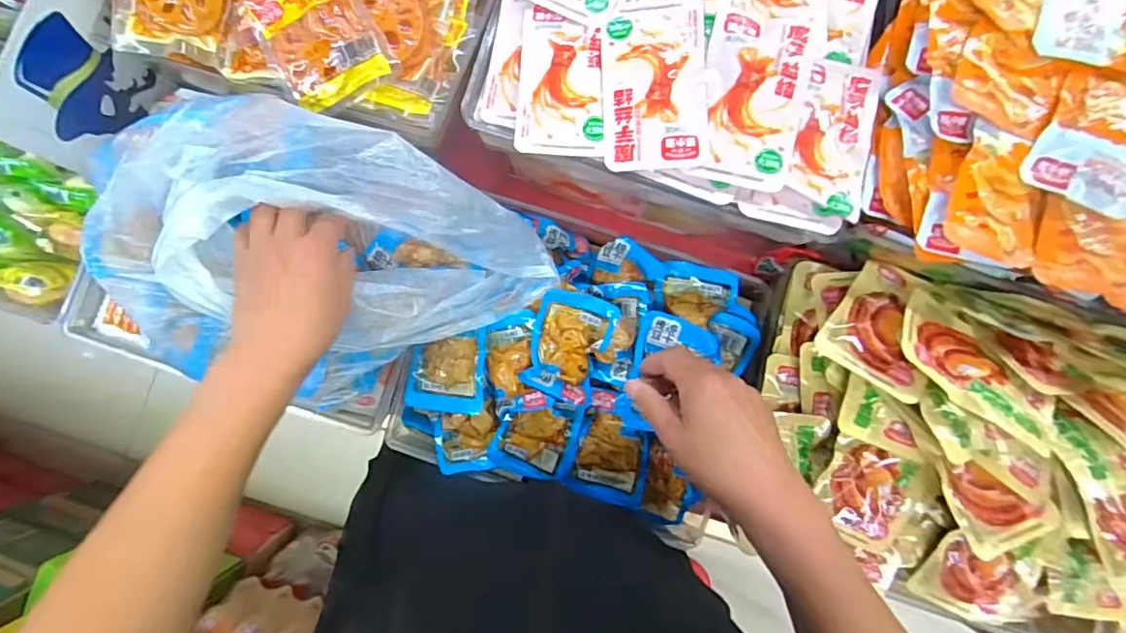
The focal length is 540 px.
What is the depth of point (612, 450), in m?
0.468
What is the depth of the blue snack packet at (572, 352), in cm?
47.1
